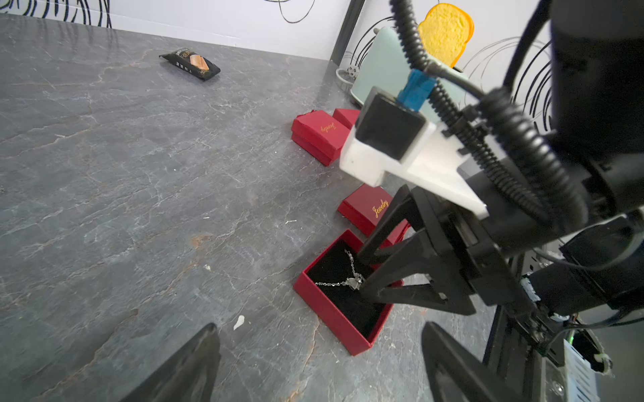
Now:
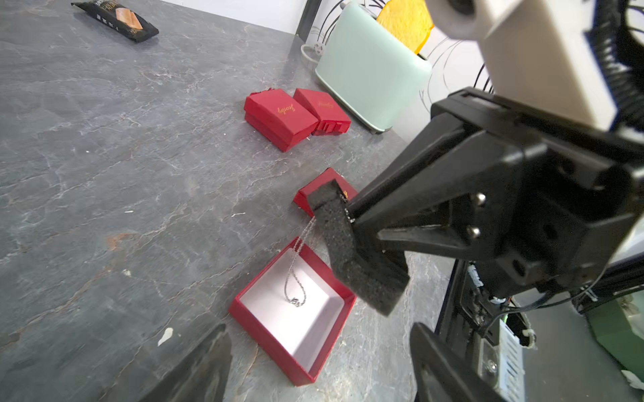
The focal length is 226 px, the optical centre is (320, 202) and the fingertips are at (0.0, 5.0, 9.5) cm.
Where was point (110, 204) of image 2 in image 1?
[192, 212]
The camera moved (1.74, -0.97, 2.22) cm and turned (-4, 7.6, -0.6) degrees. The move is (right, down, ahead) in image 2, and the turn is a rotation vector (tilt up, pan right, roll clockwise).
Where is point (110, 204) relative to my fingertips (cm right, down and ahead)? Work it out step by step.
In image 1: (192, 212)
Lens distortion: small
Without the rotation = (192, 212) rotated by (4, -7.6, 0.6) degrees = (149, 195)
Parallax in x = 149 - 110 = 39 px
Pixels from centre = 149 - 320 = -171 px
Depth = (focal length × move right - pixels from centre × move ahead) / parallax = (226 × 1.74 - (-171) × 2.22) / 39 = (393.24 - (-379.62)) / 39 = 772.86 / 39 = 19.8 cm
Right of the camera = (x - centre x) × depth / focal length = (110 - 320) × 19.8 / 226 = -18.4 cm
Down from the camera = (y - centre y) × depth / focal length = (204 - 202) × 19.8 / 226 = 0.2 cm
Offset = (right, down, depth) - fingertips = (-18.4, 0.2, 19.8) - (0.0, 5.0, 9.5) = (-18.4, -4.8, 10.3) cm
Would closing now pinch that exact spot? no
